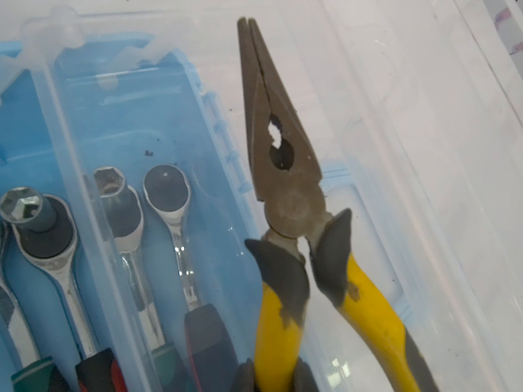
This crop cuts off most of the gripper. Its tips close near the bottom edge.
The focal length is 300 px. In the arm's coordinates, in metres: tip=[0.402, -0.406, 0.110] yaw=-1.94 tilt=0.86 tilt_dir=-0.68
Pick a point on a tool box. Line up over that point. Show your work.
Tool box: pixel (108, 89)
Going straight down, the gripper lands at: (271, 384)
Offset right in the picture ≈ -0.070 m
Offset up in the picture ≈ 0.120 m
Picture right, in the arm's axes = (cos(yaw), sin(yaw)) = (cos(-1.94), sin(-1.94)) = (-0.361, -0.933)
Picture up, in the arm's axes = (-sin(yaw), cos(yaw)) = (0.933, -0.361)
Move = offset right · picture right + offset up · picture up = -0.070 · (-0.361, -0.933) + 0.120 · (0.933, -0.361) = (0.137, 0.022) m
New position = tip + move = (0.402, -0.406) + (0.137, 0.022) = (0.539, -0.384) m
Distance to move = √(0.137² + 0.022²) = 0.139 m
Already lined up (within 0.02 m)? 0.139 ≥ 0.02, so no
